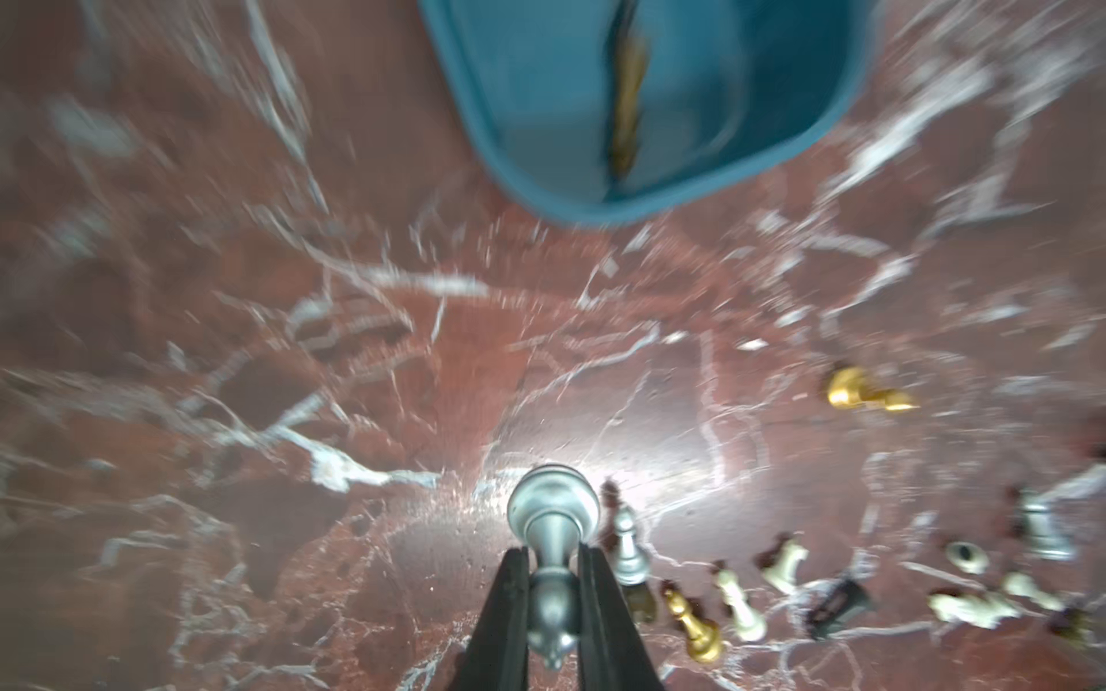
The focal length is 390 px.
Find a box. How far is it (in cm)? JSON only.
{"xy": [520, 90], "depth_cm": 19.1}
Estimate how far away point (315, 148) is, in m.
0.187
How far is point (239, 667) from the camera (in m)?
0.218
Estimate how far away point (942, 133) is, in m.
0.232
